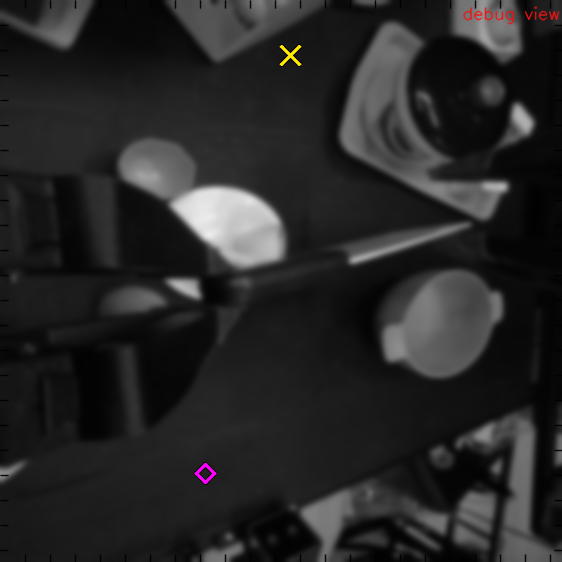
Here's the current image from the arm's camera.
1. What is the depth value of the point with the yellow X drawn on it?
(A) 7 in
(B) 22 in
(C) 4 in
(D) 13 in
(D)
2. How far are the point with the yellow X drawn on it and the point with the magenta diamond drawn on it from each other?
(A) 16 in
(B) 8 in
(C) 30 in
(A)
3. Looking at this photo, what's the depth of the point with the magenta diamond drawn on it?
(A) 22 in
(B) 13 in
(B)
